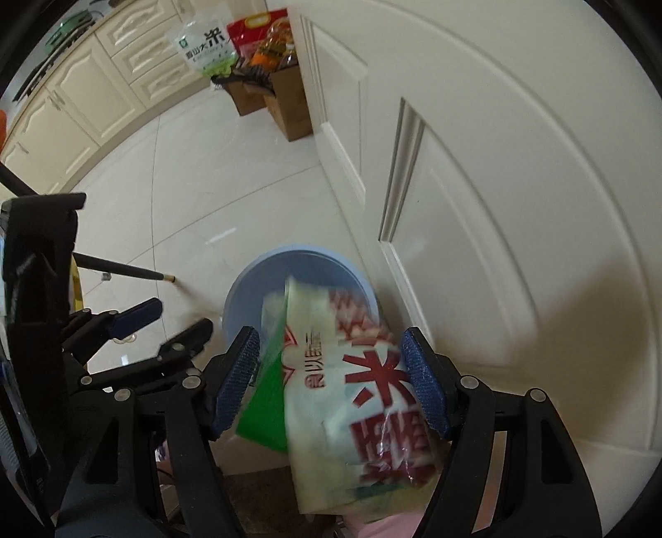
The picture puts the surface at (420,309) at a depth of thirty-three centimetres.
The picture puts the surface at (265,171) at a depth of seventy-eight centimetres.
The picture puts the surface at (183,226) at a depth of seventy-five centimetres.
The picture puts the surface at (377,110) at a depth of twenty-two centimetres.
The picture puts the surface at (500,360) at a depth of sixteen centimetres.
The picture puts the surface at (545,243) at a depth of nine centimetres.
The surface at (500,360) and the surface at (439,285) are eleven centimetres apart.
